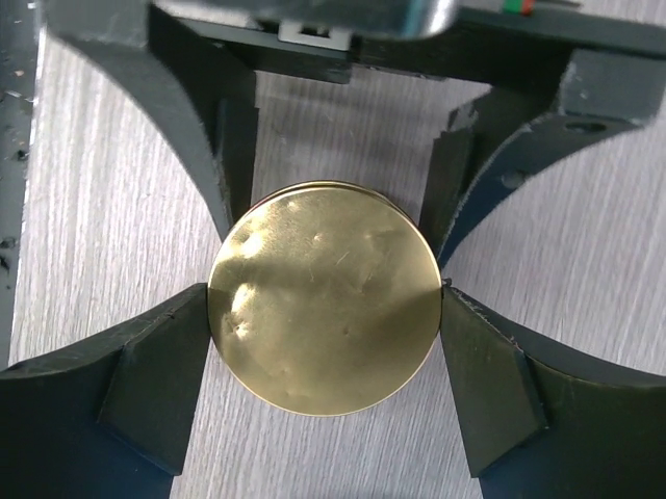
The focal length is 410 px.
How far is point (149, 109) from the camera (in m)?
0.112
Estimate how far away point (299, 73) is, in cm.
15.5
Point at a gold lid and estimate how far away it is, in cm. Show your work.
Position in the image: (325, 285)
Edges: (228, 365), (419, 233)
Span in the image = √((419 − 228)² + (365 − 233)²) = 232 px
Real span ≈ 8.0 cm
Depth = focal length × real span / span in the image = 410 × 8.0 / 232 = 14.1 cm
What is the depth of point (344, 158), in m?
0.198
